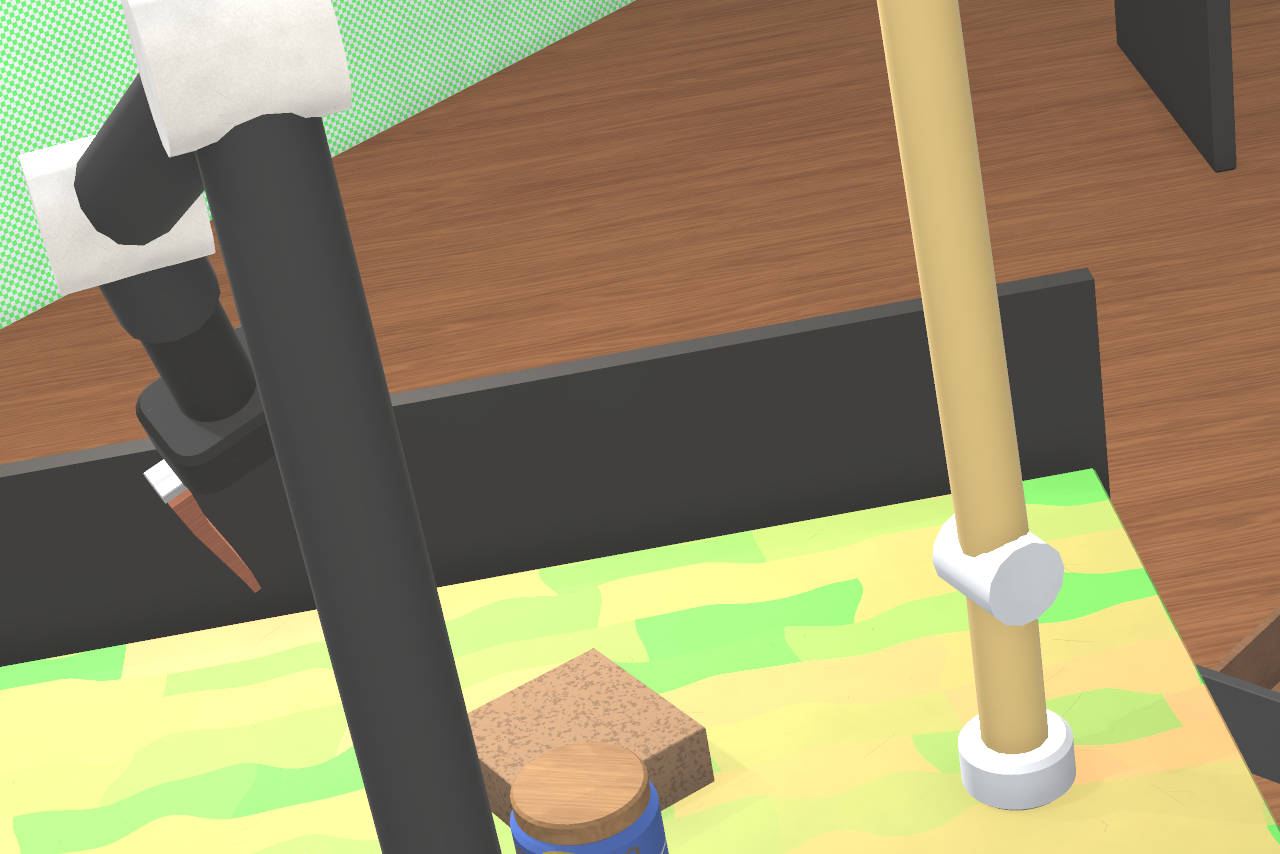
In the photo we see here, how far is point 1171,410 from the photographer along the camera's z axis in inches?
125.20

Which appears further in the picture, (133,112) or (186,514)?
(186,514)

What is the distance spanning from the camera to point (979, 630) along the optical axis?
4.989 ft

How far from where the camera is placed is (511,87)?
4.507 m

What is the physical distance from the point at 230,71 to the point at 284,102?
24mm

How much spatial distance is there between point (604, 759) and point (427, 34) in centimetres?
315.4

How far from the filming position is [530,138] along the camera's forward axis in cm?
428.5

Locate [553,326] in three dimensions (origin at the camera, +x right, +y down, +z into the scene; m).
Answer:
(-0.125, -0.145, 3.652)

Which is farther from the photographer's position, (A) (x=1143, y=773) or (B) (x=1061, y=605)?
(B) (x=1061, y=605)

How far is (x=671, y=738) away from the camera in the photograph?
1.609 m

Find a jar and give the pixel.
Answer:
[586,803]

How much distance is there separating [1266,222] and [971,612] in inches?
87.44

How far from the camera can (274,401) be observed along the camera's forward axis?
969 millimetres

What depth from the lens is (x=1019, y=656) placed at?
1521mm

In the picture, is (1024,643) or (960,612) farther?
(960,612)

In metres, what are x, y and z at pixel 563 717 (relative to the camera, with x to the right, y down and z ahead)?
(-0.050, 0.189, 1.647)

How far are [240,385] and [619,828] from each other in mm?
357

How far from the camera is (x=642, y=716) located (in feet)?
5.364
